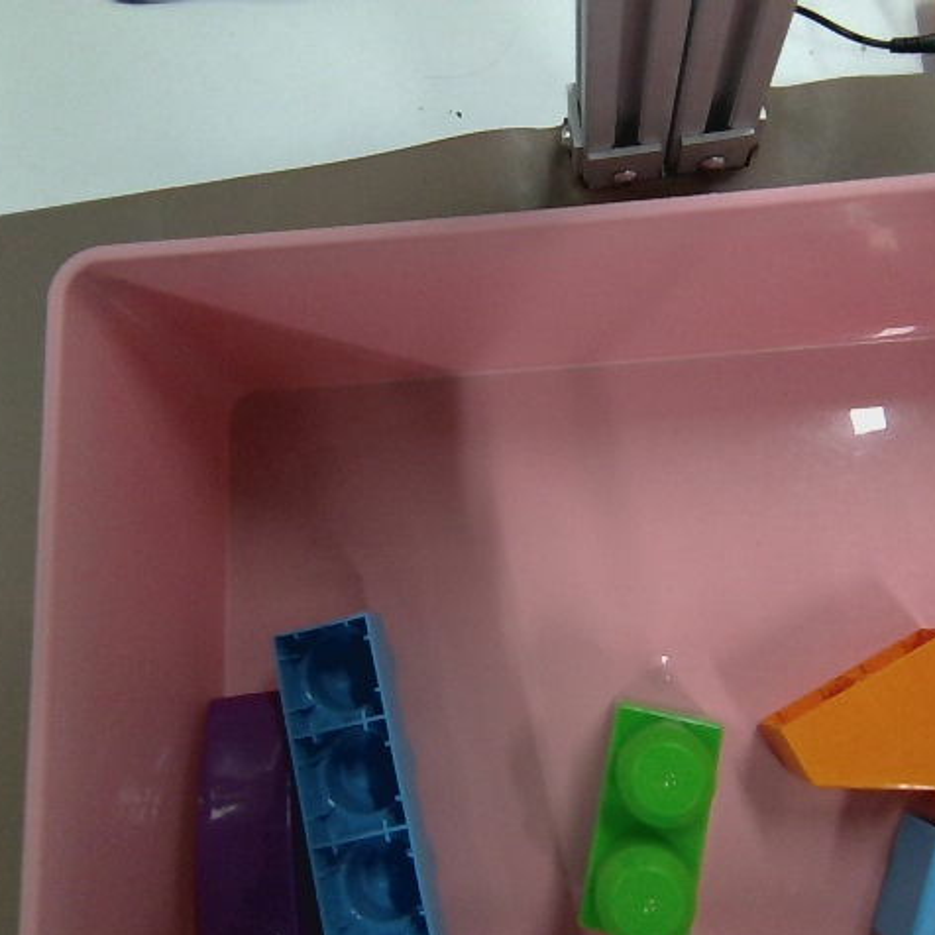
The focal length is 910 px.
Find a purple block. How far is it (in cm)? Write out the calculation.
Location: (248, 816)
Opposite edges: (197, 817), (299, 817)
Span in pixels = 299 − 197 = 102 px
True span ≈ 3.2 cm
Distance from the camera = focal length × true span ÷ span in pixels = 910 × 3.2 ÷ 102 = 28.5 cm
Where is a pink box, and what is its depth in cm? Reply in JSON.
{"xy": [130, 592], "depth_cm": 26.5}
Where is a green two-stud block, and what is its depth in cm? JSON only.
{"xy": [653, 820], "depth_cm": 24.6}
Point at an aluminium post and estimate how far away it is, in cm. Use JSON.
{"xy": [660, 89], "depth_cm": 29.4}
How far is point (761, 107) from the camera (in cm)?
31.2
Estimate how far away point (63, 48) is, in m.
0.516
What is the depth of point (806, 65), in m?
0.475
